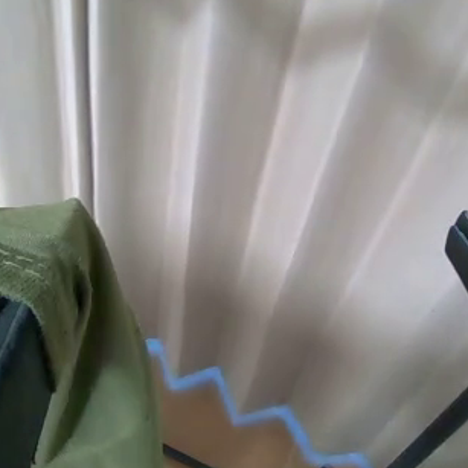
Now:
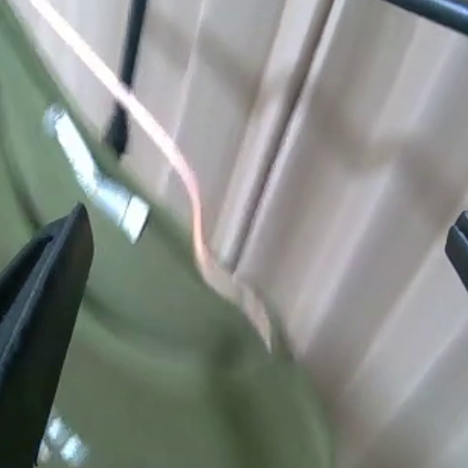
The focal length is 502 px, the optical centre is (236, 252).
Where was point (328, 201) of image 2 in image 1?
[141, 58]
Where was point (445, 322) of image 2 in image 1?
[298, 159]
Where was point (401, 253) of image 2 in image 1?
[234, 96]
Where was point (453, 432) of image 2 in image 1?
[333, 267]
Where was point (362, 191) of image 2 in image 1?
[172, 34]
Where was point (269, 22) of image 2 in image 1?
out of view
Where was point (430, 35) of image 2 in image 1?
out of view
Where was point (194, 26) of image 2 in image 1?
out of view
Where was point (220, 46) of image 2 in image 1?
out of view
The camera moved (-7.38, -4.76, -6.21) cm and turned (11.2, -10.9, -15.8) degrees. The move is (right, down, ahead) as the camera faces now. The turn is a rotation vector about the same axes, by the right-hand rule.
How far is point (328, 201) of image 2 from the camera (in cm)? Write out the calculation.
In image 1: (141, 58)
Lens distortion: small
With the camera's turn undone = (141, 58) rotated by (-11.2, 10.9, 15.8) degrees = (279, 160)
Disparity in x = 279 - 328 = -49 px
Pixels from centre = 279 - 236 = 43 px
Depth = (focal length * move right - pixels from centre * move ahead) / disparity = (502 * (-7.38) - 43 * (-6.21)) / (-49) = (-3704.76 - (-267.03)) / (-49) = -3437.73 / (-49) = 70.2 cm
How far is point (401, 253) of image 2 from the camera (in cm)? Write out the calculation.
In image 1: (234, 96)
Lens distortion: small
With the camera's turn undone = (234, 96) rotated by (-11.2, 10.9, 15.8) degrees = (357, 214)
Disparity in x = 357 - 401 = -44 px
Pixels from centre = 357 - 236 = 121 px
Depth = (focal length * move right - pixels from centre * move ahead) / disparity = (502 * (-7.38) - 121 * (-6.21)) / (-44) = (-3704.76 - (-751.41)) / (-44) = -2953.35 / (-44) = 67.1 cm
